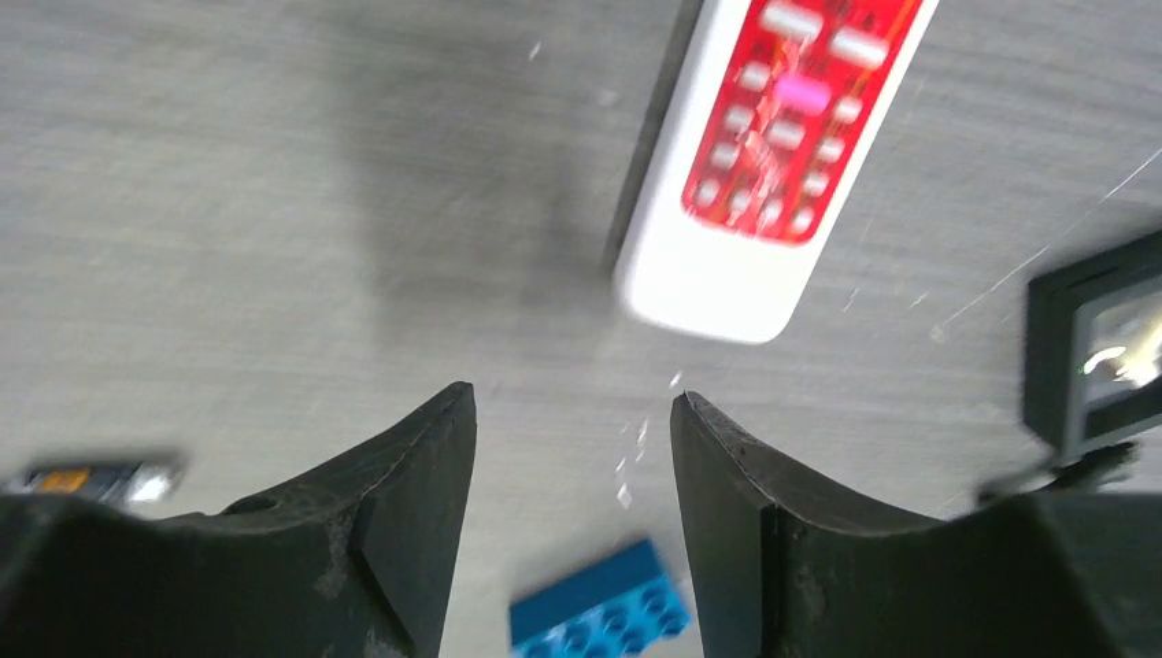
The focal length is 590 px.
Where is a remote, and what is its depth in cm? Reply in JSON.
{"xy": [796, 62], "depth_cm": 14.3}
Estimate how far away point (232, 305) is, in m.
0.162
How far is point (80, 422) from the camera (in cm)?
17.0
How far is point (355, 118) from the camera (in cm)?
14.7
